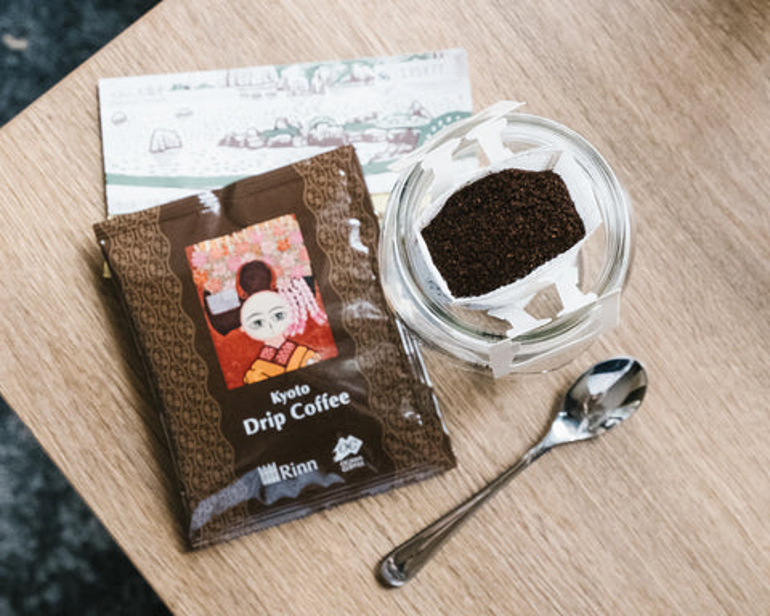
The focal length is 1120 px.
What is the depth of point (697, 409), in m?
0.425
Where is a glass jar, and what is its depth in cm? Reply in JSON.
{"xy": [544, 305], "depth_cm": 39.5}
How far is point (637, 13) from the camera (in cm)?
42.8
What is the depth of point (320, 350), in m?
0.419
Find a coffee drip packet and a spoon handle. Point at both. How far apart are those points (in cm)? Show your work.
Coffee drip packet: pixel (275, 347), depth ≈ 41.8 cm
Spoon handle: pixel (445, 528), depth ≈ 42.0 cm
Gap across the image ≈ 9.3 cm
Depth gap = 42.0 − 41.8 = 0.2 cm
Straight-line distance = √(gap across the image² + depth gap²) = √(9.3² + 0.2²) = 9.3 cm
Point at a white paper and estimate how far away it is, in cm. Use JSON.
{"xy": [270, 121], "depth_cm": 43.1}
